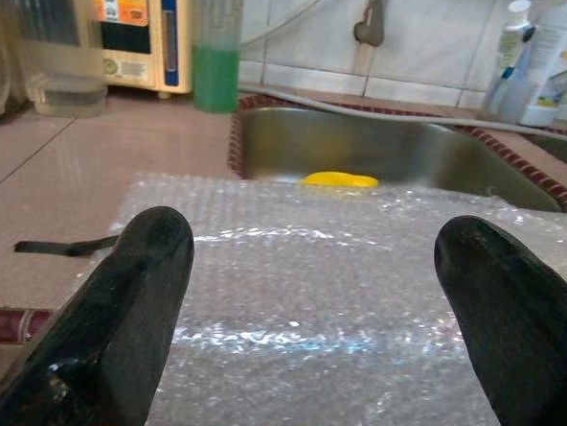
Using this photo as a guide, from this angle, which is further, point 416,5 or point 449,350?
point 416,5

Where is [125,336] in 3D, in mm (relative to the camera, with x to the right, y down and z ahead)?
(-26, 20, 63)

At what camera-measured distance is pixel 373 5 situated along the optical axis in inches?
24.10

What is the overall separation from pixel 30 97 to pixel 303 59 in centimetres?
42.6

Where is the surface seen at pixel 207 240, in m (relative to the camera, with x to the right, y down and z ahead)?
(-0.052, 0.019, 0.262)

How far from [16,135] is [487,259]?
18.14 inches

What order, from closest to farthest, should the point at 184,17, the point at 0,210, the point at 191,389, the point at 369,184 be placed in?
1. the point at 191,389
2. the point at 0,210
3. the point at 184,17
4. the point at 369,184

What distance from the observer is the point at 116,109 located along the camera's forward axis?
494 millimetres

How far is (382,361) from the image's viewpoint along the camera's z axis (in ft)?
0.696

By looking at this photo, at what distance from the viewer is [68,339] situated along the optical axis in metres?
0.057

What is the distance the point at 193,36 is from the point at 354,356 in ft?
1.427

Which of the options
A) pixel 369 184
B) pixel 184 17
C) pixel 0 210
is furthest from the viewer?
pixel 369 184

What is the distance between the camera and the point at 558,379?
0.060 m

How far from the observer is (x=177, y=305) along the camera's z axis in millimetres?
90

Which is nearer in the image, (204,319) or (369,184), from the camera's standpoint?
(204,319)

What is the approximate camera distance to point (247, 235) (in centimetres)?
27.0

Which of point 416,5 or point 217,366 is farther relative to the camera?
point 416,5

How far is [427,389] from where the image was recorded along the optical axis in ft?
0.718

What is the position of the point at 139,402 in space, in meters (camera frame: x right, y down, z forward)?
(-0.027, 0.035, 0.070)

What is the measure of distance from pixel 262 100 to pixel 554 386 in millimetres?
611

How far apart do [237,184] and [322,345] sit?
16.7 cm

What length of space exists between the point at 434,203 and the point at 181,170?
240 millimetres

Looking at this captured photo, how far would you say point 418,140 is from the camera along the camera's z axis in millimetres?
680
